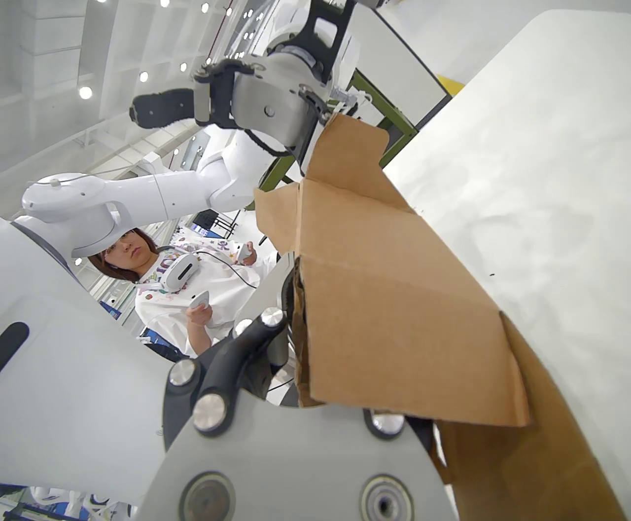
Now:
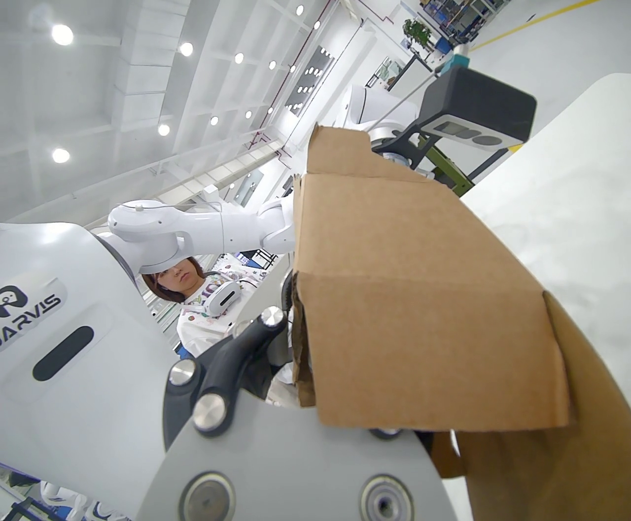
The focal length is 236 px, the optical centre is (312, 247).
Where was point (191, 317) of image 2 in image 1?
[149, 296]
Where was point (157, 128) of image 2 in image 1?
[76, 91]
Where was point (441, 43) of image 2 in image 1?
out of view
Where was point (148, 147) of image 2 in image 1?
[69, 115]
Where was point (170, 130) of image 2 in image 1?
[93, 92]
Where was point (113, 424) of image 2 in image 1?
[74, 415]
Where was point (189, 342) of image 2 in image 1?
[150, 321]
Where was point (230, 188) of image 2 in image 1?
[174, 154]
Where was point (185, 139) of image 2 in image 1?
[112, 101]
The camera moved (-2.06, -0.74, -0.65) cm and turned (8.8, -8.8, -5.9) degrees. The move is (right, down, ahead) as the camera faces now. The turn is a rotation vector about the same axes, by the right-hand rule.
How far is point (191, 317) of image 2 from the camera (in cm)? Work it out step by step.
In image 1: (149, 296)
Lens distortion: small
Without the rotation = (149, 296) rotated by (-8.8, 8.8, 5.9) degrees = (187, 314)
Disparity in x = 187 - 191 = -4 px, too small to triangulate
Estimated depth ~ 87.8 cm
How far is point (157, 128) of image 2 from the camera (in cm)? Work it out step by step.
In image 1: (76, 91)
Lens distortion: too large to triangulate
Estimated depth ~ 447.0 cm
